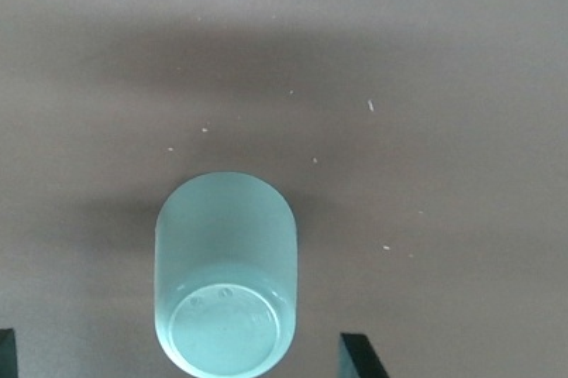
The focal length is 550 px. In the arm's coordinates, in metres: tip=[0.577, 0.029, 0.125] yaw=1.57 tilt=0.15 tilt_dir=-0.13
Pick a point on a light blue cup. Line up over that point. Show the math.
Light blue cup: at (226, 229)
Spot straight below the gripper: (193, 259)
Gap right in the image: about 0.013 m
Gap up in the image: about 0.004 m
Image right, in the arm's axes = (cos(yaw), sin(yaw)) = (cos(1.57), sin(1.57)) = (0.001, 1.000)
Image up, in the arm's axes = (-sin(yaw), cos(yaw)) = (-1.000, 0.001)
Move = gap right * image right + gap up * image up = 0.013 * (0.001, 1.000) + 0.004 * (-1.000, 0.001) = (-0.004, 0.013) m
Goal = tip + move = (0.577, 0.029) + (-0.004, 0.013) = (0.573, 0.042) m
Length of the move = sqrt((-0.004)^2 + 0.013^2) = 0.014 m
Lined up to begin with (within 0.02 m)? 0.014 < 0.02, so yes
